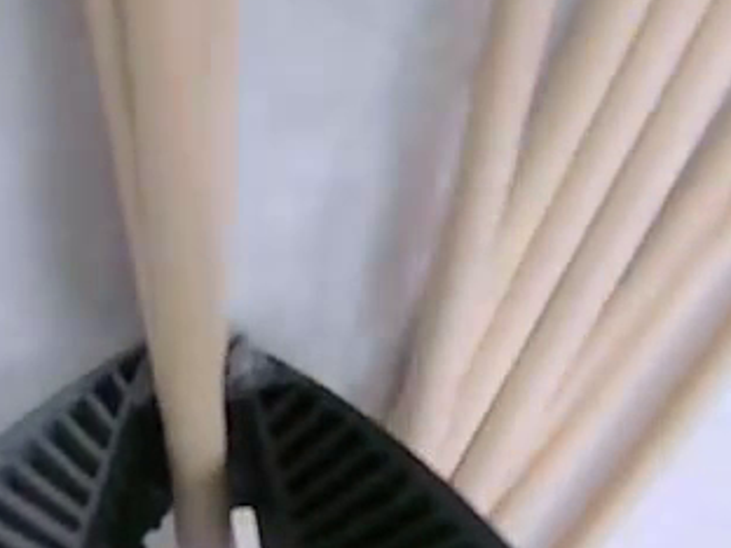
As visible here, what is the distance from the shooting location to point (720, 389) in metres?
0.15

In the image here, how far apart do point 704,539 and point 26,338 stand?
107 millimetres

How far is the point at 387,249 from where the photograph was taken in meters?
0.13

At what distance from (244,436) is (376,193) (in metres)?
0.03

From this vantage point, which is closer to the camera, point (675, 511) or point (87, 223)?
point (87, 223)

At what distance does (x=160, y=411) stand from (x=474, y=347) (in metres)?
0.04

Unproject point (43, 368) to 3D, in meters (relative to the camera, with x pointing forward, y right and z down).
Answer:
(0.124, -0.038, 0.011)

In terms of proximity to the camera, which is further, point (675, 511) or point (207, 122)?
point (675, 511)

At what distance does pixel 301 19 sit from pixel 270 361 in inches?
1.63

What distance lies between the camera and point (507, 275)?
0.12m

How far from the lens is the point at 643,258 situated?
0.13 metres

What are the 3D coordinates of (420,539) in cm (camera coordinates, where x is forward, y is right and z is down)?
(10.1, 0.5, 2.4)

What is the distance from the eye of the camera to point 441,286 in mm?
127

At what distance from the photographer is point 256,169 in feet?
0.38

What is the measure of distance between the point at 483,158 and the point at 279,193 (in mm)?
23

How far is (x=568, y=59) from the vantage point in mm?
112

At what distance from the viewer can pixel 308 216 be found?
12.1 cm

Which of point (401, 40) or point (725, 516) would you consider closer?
point (401, 40)

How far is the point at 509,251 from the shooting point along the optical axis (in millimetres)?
122

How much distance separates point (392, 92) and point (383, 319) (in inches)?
1.20

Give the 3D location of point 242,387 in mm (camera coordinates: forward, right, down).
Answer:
(122, -14, 13)
